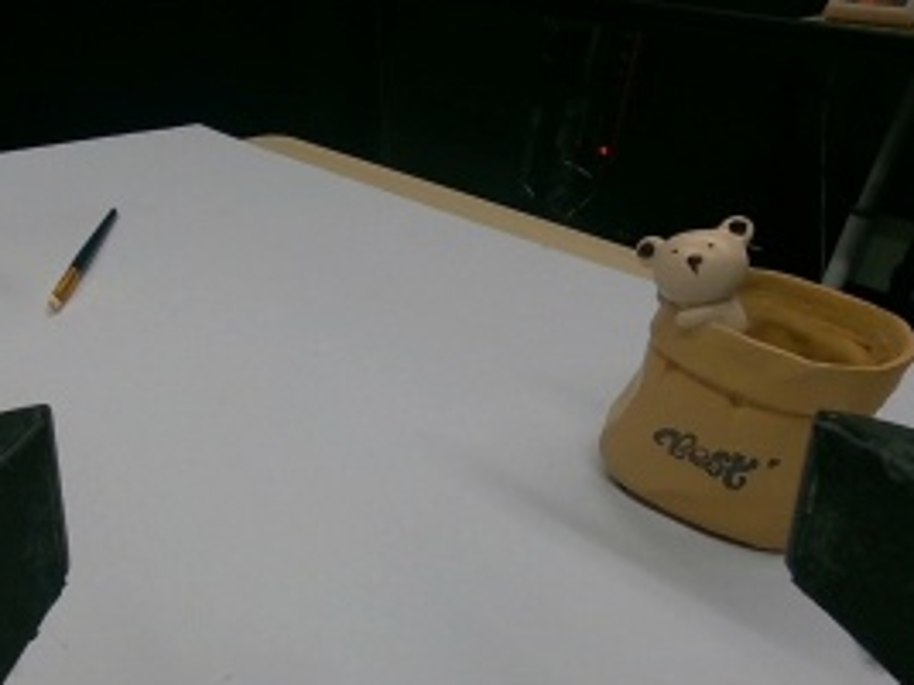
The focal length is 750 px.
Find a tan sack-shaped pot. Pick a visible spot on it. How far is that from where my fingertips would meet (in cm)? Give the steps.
Where the fingertips would meet: at (417, 429), depth ≈ 11.2 cm
Tan sack-shaped pot: at (754, 422), depth ≈ 23.6 cm
Ahead = object depth − fingertip depth = 23.6 − 11.2 = 12.4 cm
Right of the fingertips ≈ 11.7 cm
Down from the fingertips ≈ 0.5 cm
Distance = √(ahead² + right² + down²) = √(12.4² + 11.7² + 0.5²) = 17.1 cm
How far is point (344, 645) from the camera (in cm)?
21.7
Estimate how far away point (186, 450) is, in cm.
29.2
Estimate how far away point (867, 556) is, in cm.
7.3
